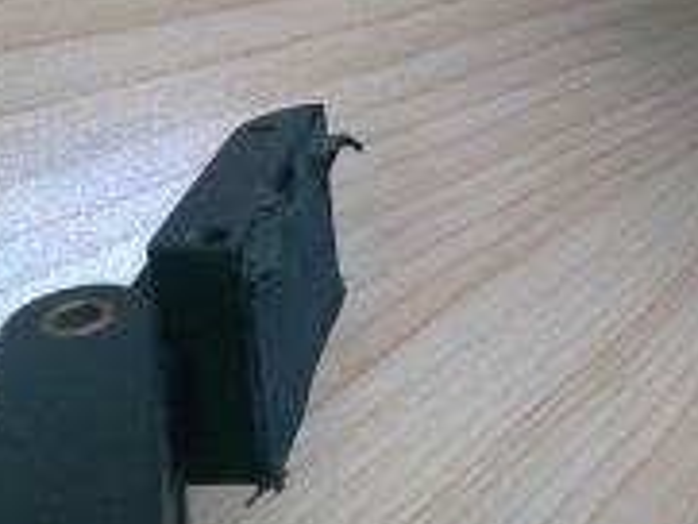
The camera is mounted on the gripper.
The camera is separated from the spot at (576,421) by 167 millimeters.
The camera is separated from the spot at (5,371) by 73 millimeters.
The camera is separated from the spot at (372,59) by 185 millimeters.
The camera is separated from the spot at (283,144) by 97 millimeters.
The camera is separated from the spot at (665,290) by 199 millimeters.
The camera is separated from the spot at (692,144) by 238 millimeters.
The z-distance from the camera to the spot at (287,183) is 92 millimeters.
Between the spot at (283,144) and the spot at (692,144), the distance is 180 millimeters.
